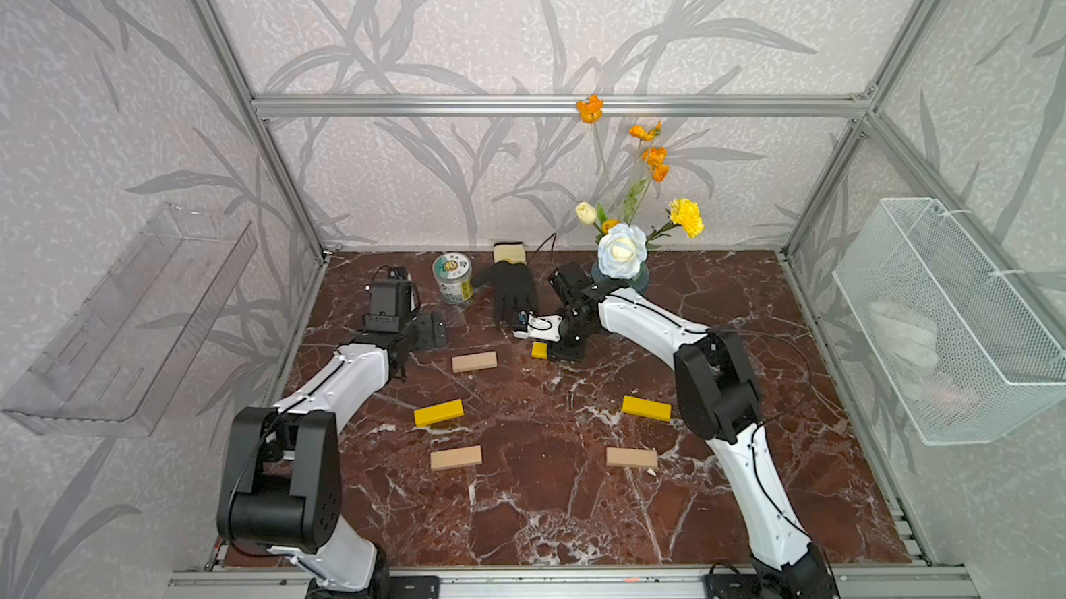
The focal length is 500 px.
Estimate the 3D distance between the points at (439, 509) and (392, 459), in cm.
13.1
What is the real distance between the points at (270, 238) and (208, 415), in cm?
38.9
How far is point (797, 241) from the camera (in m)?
1.232
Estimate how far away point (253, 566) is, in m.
0.791
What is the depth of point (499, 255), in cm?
121.7
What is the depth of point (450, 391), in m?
0.991
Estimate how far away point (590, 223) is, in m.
0.906
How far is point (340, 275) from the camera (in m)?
1.188
